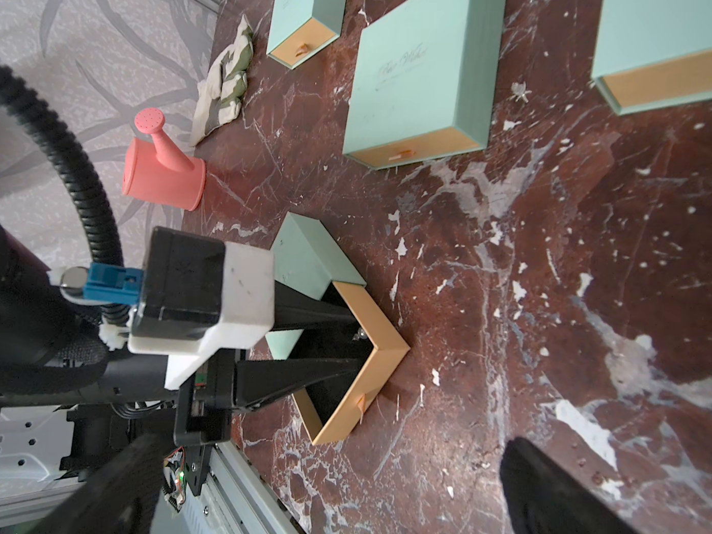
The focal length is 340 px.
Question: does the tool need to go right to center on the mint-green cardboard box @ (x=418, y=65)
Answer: yes

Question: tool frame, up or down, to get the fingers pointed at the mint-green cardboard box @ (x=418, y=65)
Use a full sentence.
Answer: For pointing at the mint-green cardboard box @ (x=418, y=65), the required vertical shift in the end effector's frame is up.

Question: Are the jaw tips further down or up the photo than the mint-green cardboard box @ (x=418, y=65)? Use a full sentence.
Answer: The jaw tips are further down in the photo.

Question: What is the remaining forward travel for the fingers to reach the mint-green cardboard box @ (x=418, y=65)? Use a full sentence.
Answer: The mint-green cardboard box @ (x=418, y=65) lies ahead of the gripper tips, along the gripper axis, by 170 mm.

